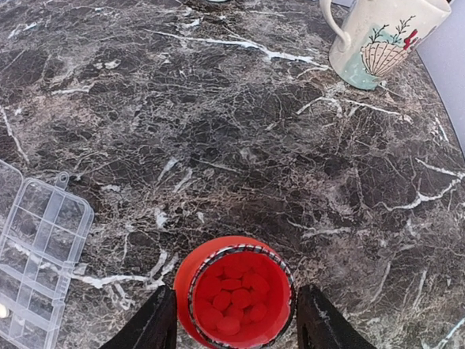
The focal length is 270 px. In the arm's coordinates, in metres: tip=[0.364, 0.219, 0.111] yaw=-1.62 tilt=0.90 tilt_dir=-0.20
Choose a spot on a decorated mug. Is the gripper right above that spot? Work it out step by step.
Decorated mug: at (398, 8)
Where the gripper would land: (237, 299)
Error right in the image ≈ 0.143 m
Error up in the image ≈ 0.206 m
Image right, in the arm's axes = (cos(yaw), sin(yaw)) = (cos(-1.62), sin(-1.62)) = (-0.049, -0.999)
Image up, in the arm's axes = (-sin(yaw), cos(yaw)) = (0.999, -0.049)
Move = error right · image right + error up · image up = 0.143 · (-0.049, -0.999) + 0.206 · (0.999, -0.049) = (0.199, -0.153) m
Target = tip + move = (0.364, 0.219) + (0.199, -0.153) = (0.563, 0.066) m
Length of the move = √(0.199² + (-0.153)²) = 0.251 m
Lined up (within 0.02 m)? 0.251 ≥ 0.02, so no
